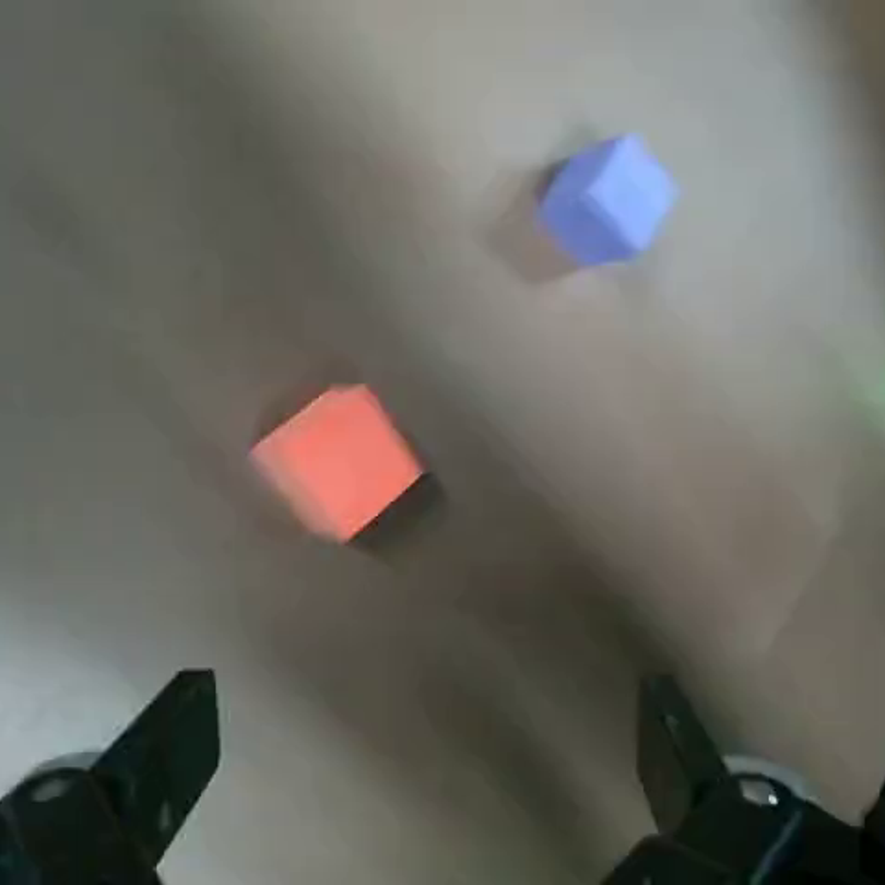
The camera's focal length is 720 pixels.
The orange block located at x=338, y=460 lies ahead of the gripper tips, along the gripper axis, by 9.1 inches.
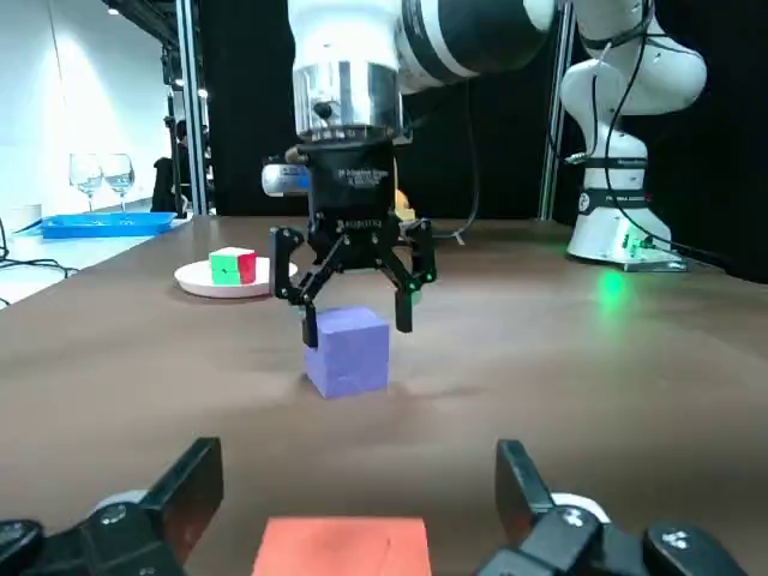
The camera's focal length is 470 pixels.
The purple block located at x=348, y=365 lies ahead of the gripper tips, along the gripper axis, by 9.4 inches.
